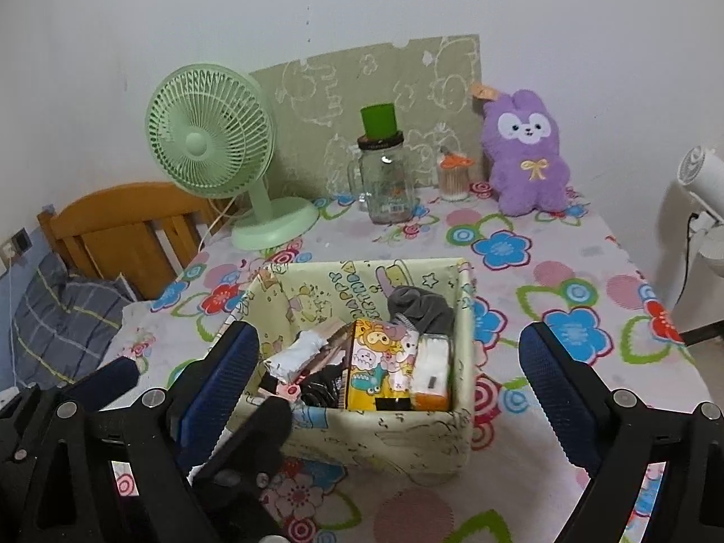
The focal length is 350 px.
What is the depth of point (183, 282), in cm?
50.5
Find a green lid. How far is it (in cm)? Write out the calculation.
Pixel: (379, 120)
Edges: (376, 104), (382, 139)
Span in the image = √((382 − 376)² + (139 − 104)²) = 36 px
Actual span ≈ 5.3 cm
Depth = focal length × actual span ÷ span in the image = 350 × 5.3 ÷ 36 = 51.5 cm
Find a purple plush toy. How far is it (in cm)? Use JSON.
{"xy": [529, 176], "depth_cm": 49.4}
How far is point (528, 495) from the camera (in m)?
0.18
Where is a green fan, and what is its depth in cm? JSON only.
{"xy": [211, 125], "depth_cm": 41.3}
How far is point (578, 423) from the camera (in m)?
0.07
